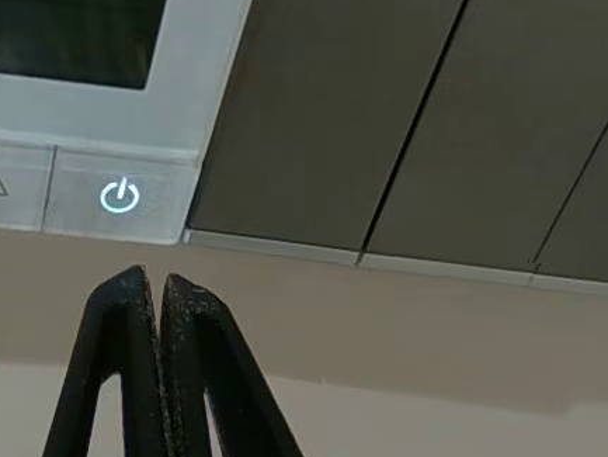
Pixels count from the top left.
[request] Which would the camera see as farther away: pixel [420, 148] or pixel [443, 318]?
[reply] Of pixel [420, 148] and pixel [443, 318], the more distant from the viewpoint is pixel [443, 318].
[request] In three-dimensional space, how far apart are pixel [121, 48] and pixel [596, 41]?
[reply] Pixel [121, 48] and pixel [596, 41] sit about 6.5 centimetres from each other.
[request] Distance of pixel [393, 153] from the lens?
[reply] The camera sees pixel [393, 153] at a depth of 14.2 centimetres.
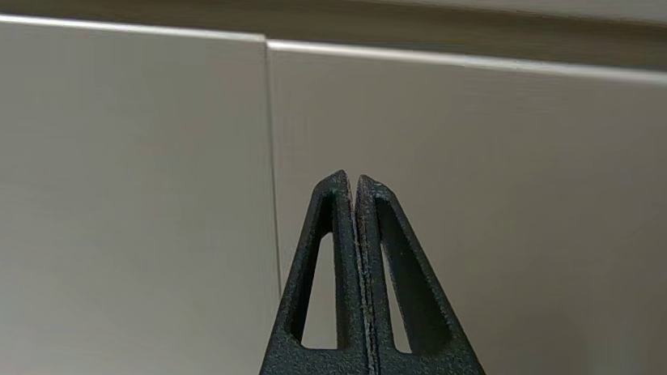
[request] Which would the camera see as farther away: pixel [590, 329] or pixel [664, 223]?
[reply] Of pixel [590, 329] and pixel [664, 223], the more distant from the viewpoint is pixel [590, 329].
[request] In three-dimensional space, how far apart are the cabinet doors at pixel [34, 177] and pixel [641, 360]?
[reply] The cabinet doors at pixel [34, 177] and pixel [641, 360] sit about 49.3 centimetres from each other.
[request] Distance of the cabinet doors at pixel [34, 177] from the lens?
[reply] The camera sees the cabinet doors at pixel [34, 177] at a depth of 35.1 centimetres.
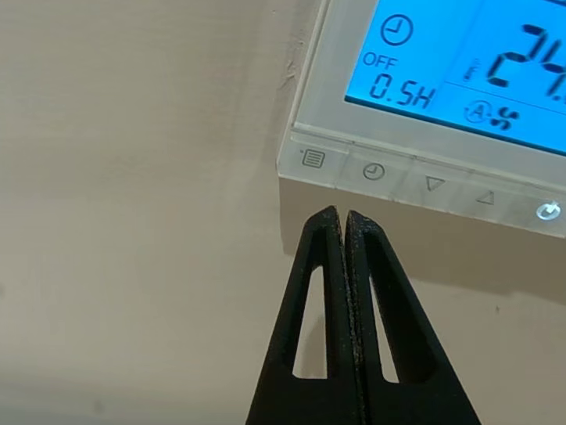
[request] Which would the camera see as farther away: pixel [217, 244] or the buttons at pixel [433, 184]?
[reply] Of pixel [217, 244] and the buttons at pixel [433, 184], the more distant from the viewpoint is pixel [217, 244].
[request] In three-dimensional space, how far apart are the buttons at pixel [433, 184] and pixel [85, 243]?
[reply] The buttons at pixel [433, 184] and pixel [85, 243] sit about 11.7 centimetres from each other.
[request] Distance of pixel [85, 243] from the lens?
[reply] The camera sees pixel [85, 243] at a depth of 17.7 centimetres.
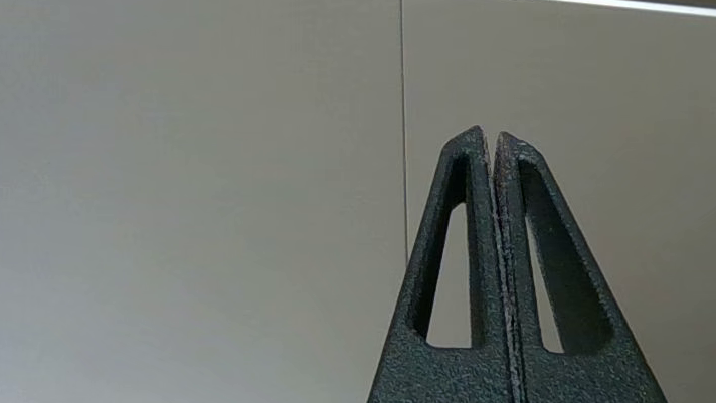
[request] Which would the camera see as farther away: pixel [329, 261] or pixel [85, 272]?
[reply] Of pixel [329, 261] and pixel [85, 272], the more distant from the viewpoint is pixel [85, 272].
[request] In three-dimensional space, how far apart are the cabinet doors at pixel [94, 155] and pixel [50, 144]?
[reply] The cabinet doors at pixel [94, 155] and pixel [50, 144] sit about 2.5 centimetres from each other.
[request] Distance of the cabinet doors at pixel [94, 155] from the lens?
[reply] The camera sees the cabinet doors at pixel [94, 155] at a depth of 39.1 centimetres.
